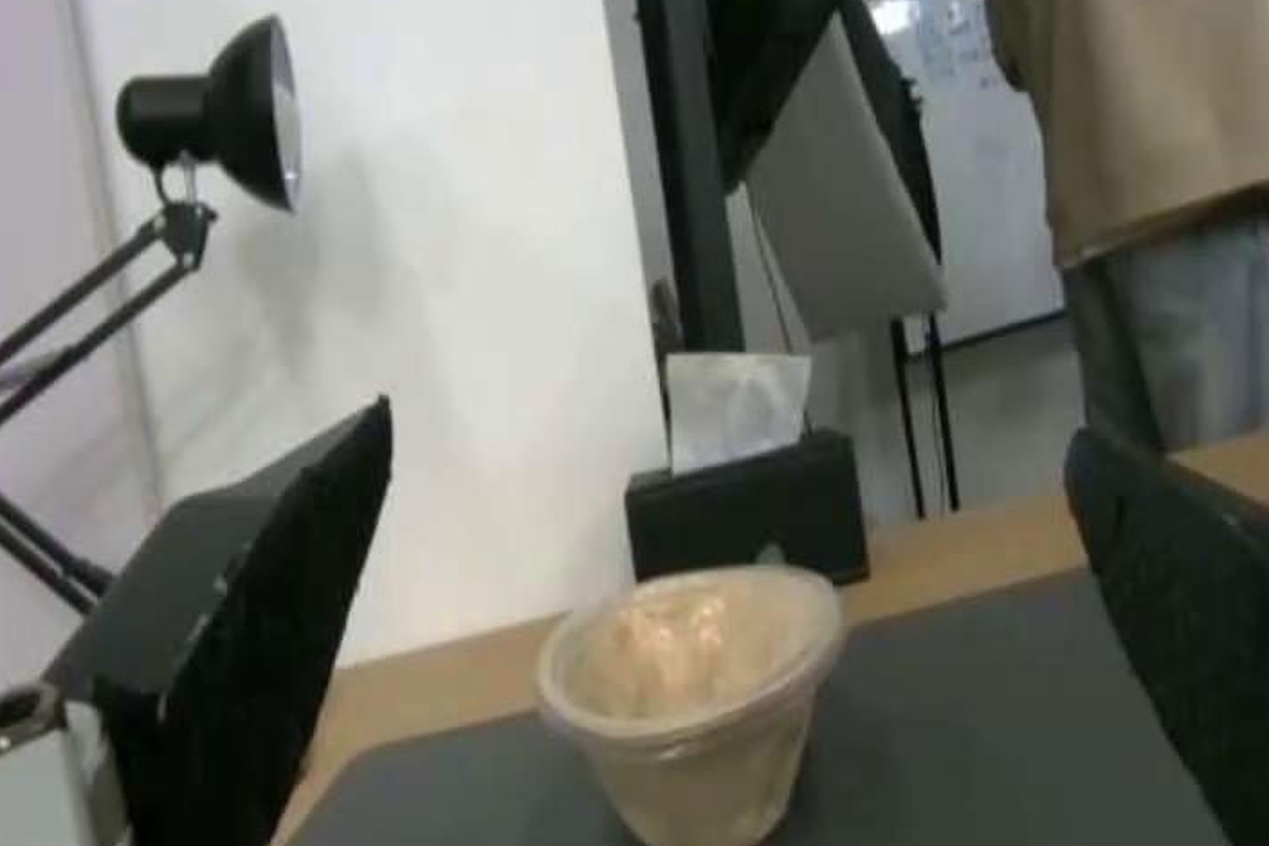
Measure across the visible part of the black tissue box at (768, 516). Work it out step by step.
True span ≈ 19.5 cm
Edge pixels: (629, 536), (861, 503)
Span in pixels = √((861 − 629)² + (536 − 503)²) = 234 px
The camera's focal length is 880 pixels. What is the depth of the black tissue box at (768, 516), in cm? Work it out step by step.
Depth = focal length × true span ÷ span in pixels = 880 × 19.5 ÷ 234 = 73.3 cm
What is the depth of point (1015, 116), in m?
2.844
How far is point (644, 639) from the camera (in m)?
0.510
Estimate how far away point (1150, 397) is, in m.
1.342
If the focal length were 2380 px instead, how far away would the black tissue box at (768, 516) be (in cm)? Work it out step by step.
Depth = focal length × true span ÷ span in pixels = 2380 × 19.5 ÷ 234 = 198.3 cm
